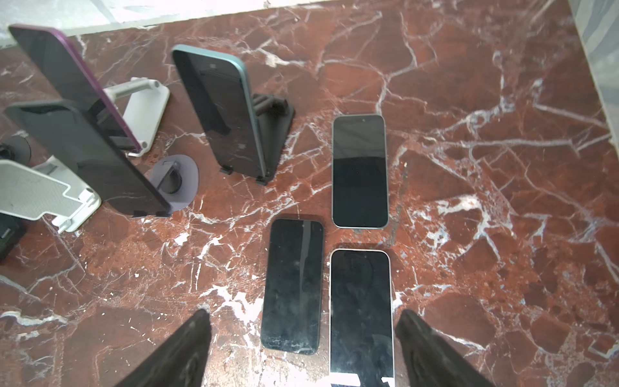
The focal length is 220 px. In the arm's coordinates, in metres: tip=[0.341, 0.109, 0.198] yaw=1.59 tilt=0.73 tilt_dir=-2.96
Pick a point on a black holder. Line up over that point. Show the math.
Black holder: pixel (274, 134)
Where the gripper would land: (321, 278)
Gap right in the image ≈ -0.061 m
Gap up in the image ≈ 0.185 m
Image right, in the arm's axes = (cos(yaw), sin(yaw)) = (cos(1.59), sin(1.59)) = (-0.019, 1.000)
Image up, in the arm's axes = (-sin(yaw), cos(yaw)) = (-1.000, -0.019)
Move = gap right * image right + gap up * image up = -0.061 * (-0.019, 1.000) + 0.185 * (-1.000, -0.019) = (-0.184, -0.065) m
New position = tip + move = (0.341, 0.109) + (-0.184, -0.065) = (0.157, 0.044) m
Length of the move = sqrt((-0.184)^2 + (-0.065)^2) = 0.195 m
Lined up to begin with (within 0.02 m)? 0.195 >= 0.02, so no
